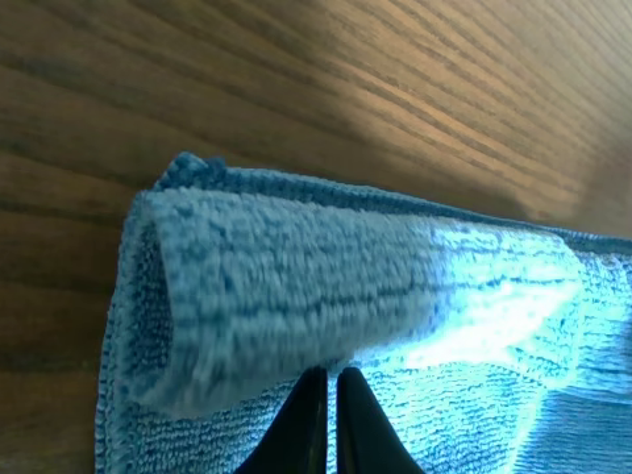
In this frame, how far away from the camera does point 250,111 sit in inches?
3.71

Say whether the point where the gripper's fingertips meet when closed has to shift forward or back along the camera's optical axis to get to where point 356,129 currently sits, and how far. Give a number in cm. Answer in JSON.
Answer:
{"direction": "forward", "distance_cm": 1.9}

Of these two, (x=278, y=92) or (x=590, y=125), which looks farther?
(x=590, y=125)

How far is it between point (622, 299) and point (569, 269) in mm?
35

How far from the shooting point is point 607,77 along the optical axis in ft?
0.705

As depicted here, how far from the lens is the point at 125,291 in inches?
3.07

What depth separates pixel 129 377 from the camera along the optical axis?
78 millimetres

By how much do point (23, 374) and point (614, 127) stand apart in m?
0.277

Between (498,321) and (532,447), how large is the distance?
8.0 centimetres

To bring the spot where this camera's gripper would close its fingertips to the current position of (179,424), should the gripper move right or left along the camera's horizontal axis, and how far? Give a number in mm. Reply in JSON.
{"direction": "left", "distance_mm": 29}

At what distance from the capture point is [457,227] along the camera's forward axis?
11.3 centimetres

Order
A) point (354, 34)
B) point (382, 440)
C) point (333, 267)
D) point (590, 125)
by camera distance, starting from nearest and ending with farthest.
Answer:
1. point (382, 440)
2. point (333, 267)
3. point (354, 34)
4. point (590, 125)

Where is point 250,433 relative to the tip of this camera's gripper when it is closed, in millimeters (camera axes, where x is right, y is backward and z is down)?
(-16, -1, 10)

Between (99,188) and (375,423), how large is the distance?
2.46 inches

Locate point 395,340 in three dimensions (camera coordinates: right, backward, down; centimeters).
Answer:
(1.8, -9.5, 2.3)

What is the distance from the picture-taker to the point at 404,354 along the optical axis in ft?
0.347

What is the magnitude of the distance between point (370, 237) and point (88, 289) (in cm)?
5.5

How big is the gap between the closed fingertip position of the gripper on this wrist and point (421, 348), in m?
0.028

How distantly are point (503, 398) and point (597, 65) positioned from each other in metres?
0.169

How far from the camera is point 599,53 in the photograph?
8.10 inches

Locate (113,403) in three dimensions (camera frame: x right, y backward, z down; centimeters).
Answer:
(-3.8, -8.0, 3.1)

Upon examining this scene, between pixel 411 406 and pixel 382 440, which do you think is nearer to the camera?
pixel 382 440

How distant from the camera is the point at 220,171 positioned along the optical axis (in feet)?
0.294

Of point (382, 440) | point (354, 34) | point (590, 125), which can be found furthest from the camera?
point (590, 125)

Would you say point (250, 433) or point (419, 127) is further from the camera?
point (419, 127)

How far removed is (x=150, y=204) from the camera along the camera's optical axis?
71 millimetres

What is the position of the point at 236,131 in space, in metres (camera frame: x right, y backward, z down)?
(-0.017, -0.093, -0.023)
